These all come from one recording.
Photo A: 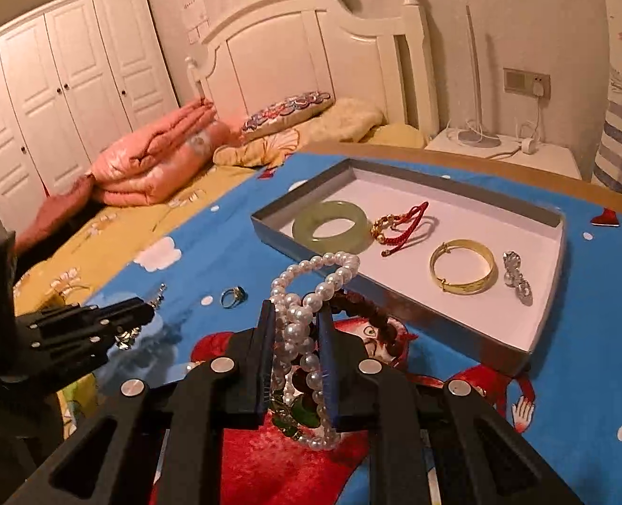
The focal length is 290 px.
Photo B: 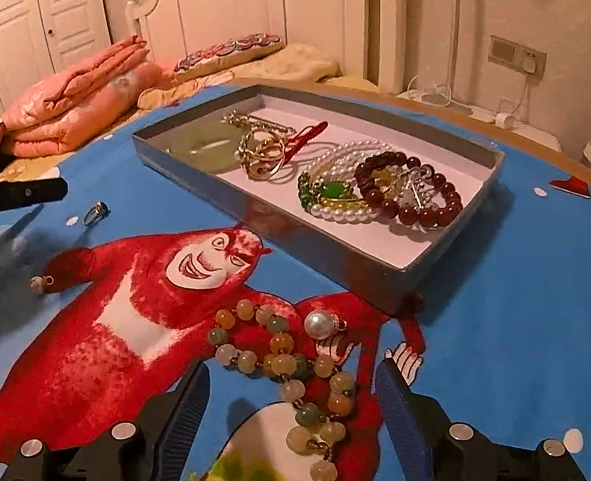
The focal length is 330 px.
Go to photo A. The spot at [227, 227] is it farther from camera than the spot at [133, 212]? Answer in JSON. {"answer": false}
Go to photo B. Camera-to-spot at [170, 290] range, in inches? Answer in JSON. {"answer_in": 6.8}
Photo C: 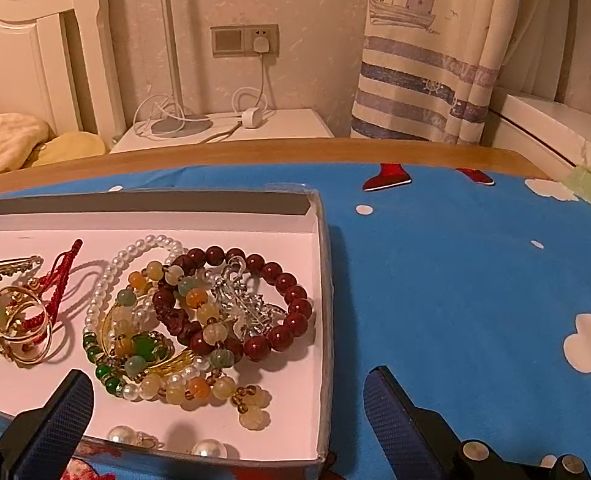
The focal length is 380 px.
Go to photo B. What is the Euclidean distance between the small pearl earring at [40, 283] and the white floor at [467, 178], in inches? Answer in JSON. {"answer_in": 13.1}
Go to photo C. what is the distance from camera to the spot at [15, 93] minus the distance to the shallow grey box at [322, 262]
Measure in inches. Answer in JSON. {"answer_in": 24.0}
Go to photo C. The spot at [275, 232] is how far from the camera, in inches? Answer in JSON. {"answer_in": 9.8}
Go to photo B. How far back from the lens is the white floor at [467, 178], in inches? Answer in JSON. {"answer_in": 9.6}
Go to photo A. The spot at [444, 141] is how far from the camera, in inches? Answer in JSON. {"answer_in": 33.2}
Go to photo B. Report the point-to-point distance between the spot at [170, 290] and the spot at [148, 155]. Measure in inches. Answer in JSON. {"answer_in": 6.4}
